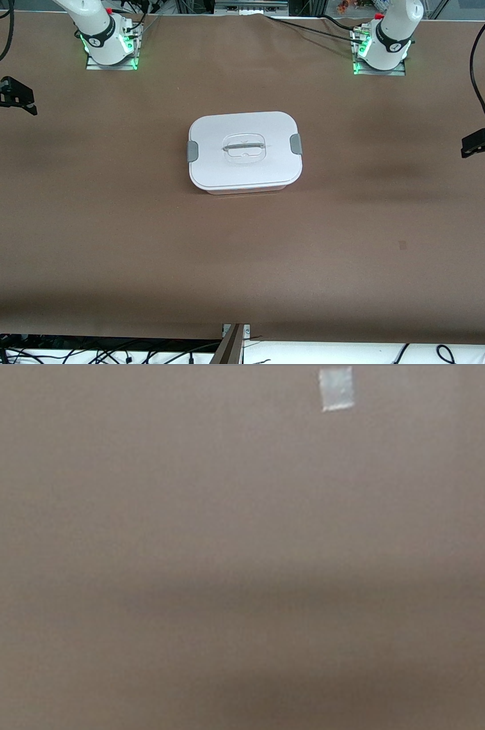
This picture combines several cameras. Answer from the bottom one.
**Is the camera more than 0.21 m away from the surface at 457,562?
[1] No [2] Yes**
2

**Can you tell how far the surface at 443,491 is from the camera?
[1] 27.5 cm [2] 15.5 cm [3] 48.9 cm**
3

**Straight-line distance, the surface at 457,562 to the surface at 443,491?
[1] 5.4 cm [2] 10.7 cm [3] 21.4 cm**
1

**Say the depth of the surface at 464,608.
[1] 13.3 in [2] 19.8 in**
2

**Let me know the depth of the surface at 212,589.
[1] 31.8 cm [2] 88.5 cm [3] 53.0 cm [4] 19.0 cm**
3

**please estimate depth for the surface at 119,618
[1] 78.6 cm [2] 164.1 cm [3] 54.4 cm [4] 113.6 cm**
3

